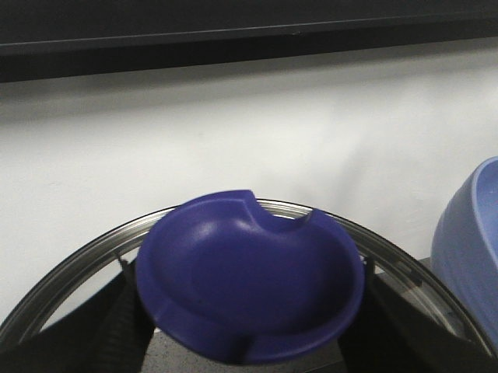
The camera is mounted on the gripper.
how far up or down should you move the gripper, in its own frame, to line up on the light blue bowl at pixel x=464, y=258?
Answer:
down by 0.051 meters
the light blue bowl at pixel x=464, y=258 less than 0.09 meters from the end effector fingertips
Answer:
no
